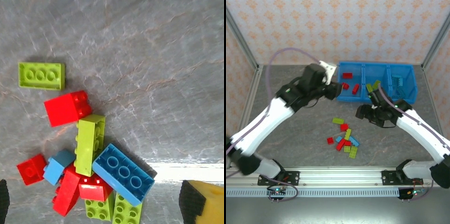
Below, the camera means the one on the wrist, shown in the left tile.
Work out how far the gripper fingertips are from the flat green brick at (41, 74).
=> around 215 millimeters
